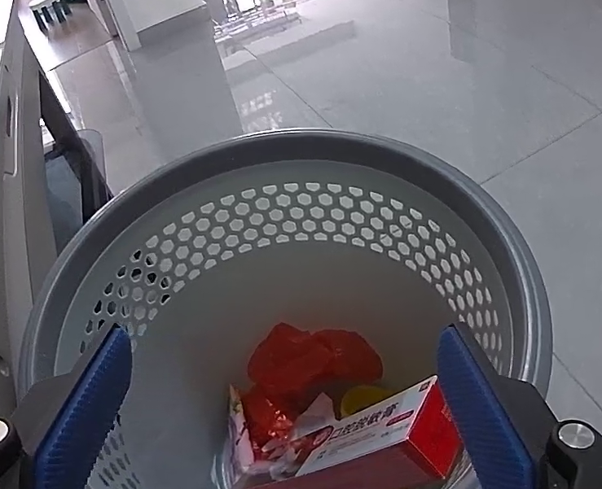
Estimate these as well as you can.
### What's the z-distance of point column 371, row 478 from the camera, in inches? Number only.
10.2

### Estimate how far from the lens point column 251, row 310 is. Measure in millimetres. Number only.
377

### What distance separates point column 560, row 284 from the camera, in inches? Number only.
39.5

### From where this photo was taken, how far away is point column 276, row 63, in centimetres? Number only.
183.9

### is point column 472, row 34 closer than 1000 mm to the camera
No

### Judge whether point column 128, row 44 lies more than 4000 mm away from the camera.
No

